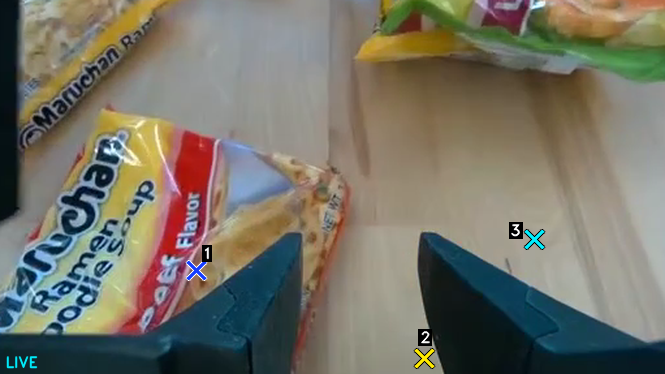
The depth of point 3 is 16.2 cm.
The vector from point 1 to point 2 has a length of 8.3 cm.
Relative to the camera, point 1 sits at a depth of 14.5 cm.
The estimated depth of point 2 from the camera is 14.3 cm.
